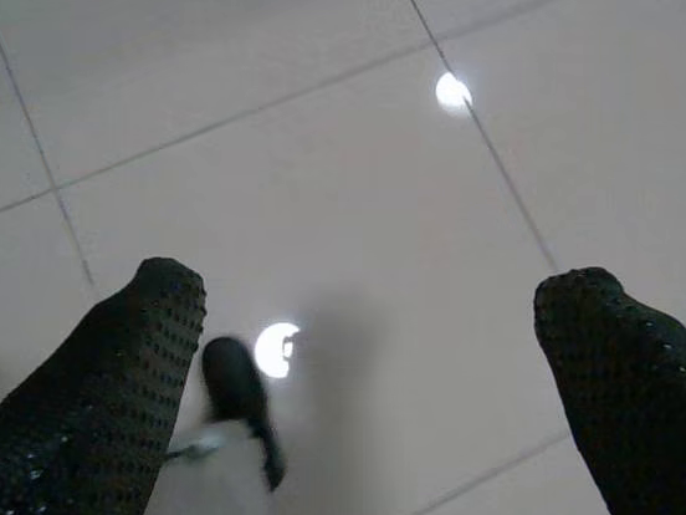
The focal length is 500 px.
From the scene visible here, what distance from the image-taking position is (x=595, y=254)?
2.278ft

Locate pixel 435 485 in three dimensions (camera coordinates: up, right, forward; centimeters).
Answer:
(-28.0, 11.4, 62.8)

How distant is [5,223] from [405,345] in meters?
0.52

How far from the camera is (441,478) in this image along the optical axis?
2.068ft

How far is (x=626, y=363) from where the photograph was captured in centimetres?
7.3

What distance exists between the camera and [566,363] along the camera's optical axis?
3.58 inches

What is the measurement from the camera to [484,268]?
2.202ft

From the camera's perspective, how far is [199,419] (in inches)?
23.52

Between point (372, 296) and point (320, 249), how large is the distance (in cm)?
9.1

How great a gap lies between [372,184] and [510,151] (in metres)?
0.20

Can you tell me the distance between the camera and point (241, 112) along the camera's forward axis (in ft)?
2.17

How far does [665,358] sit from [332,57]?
2.246ft

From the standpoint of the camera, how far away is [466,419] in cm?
64.0

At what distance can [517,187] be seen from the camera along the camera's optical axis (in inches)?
27.26

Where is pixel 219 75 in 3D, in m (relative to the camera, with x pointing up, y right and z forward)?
(0.245, -0.167, 0.665)

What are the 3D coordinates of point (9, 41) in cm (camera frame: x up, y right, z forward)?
(28.3, -43.7, 64.2)

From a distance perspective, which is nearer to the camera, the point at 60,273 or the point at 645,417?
the point at 645,417

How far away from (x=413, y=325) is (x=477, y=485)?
0.692 ft

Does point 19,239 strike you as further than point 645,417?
Yes

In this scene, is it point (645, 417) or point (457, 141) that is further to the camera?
point (457, 141)
